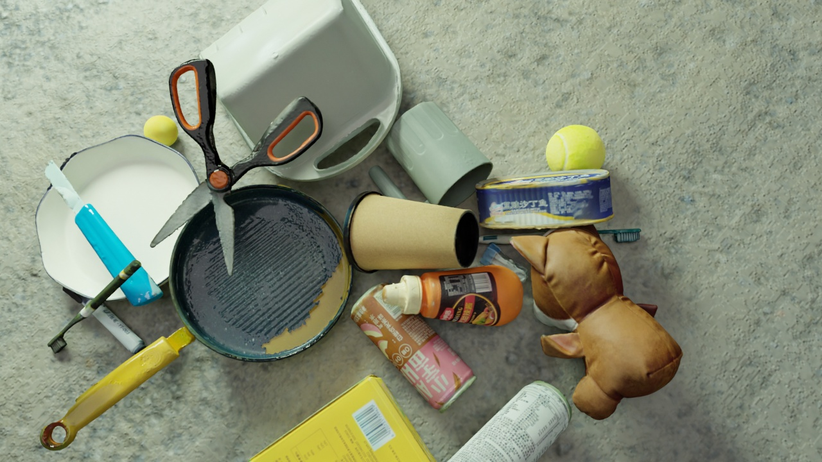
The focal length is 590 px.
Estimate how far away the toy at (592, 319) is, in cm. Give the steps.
Edges: (514, 237), (615, 409)
Actual span across the view ≈ 20.8 cm
Apparent span = √((615 − 514)² + (409 − 237)²) = 199 px
Depth = focal length × actual span ÷ apparent span = 590 × 20.8 ÷ 199 = 61.7 cm
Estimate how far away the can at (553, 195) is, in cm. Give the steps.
Edges: (477, 208), (612, 194)
Actual span across the view ≈ 14.7 cm
Apparent span = √((612 − 477)² + (208 − 194)²) = 136 px
Depth = focal length × actual span ÷ apparent span = 590 × 14.7 ÷ 136 = 63.8 cm
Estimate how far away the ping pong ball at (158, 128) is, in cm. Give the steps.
Edges: (144, 123), (178, 137)
Actual span across the view ≈ 4.6 cm
Apparent span = √((178 − 144)² + (137 − 123)²) = 37 px
Depth = focal length × actual span ÷ apparent span = 590 × 4.6 ÷ 37 = 73.4 cm
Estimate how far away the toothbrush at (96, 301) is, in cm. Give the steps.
Edges: (139, 261), (52, 350)
Actual span across the view ≈ 14.0 cm
Apparent span = √((139 − 52)² + (350 − 261)²) = 124 px
Depth = focal length × actual span ÷ apparent span = 590 × 14.0 ÷ 124 = 66.6 cm
